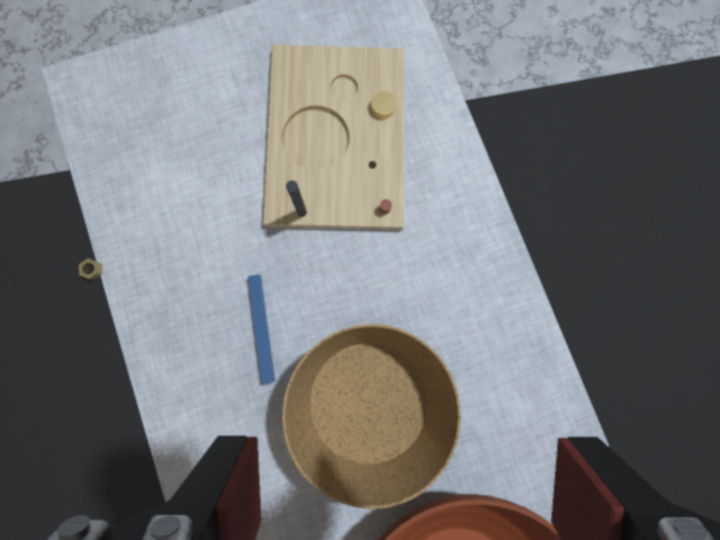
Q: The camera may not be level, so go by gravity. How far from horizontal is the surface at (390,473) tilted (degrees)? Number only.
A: 75
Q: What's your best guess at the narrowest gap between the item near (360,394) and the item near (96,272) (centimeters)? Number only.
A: 16.6
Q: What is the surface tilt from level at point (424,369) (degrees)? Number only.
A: 75
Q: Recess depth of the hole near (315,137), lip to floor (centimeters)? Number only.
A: 0.5
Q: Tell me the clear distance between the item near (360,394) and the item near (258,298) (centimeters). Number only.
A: 2.4
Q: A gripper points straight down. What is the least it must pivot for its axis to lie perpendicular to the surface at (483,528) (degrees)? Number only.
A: 34
